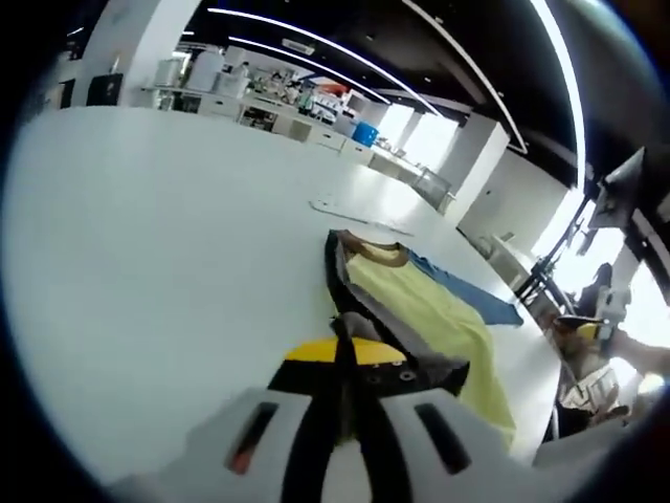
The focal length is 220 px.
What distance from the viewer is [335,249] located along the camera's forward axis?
0.306 metres

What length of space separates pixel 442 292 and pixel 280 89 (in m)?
6.194

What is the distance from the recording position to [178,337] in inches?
4.86

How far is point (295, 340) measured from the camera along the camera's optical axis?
0.180m

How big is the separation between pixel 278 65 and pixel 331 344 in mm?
7241

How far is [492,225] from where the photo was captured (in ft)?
13.993

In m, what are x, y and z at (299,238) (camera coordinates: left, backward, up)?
(0.062, -0.307, 0.009)

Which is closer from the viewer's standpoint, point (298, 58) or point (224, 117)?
point (224, 117)

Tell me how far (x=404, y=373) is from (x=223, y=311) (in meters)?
0.158

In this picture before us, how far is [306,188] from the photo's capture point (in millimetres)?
469

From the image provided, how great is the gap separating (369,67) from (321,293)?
666.8 cm

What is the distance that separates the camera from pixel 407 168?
3106mm

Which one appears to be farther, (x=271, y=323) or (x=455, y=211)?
(x=455, y=211)

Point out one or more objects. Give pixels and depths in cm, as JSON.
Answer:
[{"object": "dark sleeve", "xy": [351, 304], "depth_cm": 22.4}]

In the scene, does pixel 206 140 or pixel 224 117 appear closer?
pixel 206 140

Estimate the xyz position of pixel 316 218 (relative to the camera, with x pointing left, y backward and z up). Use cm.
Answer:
(4.7, -38.1, 4.6)

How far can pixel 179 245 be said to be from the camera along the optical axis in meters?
0.189

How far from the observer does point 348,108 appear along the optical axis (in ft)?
15.549
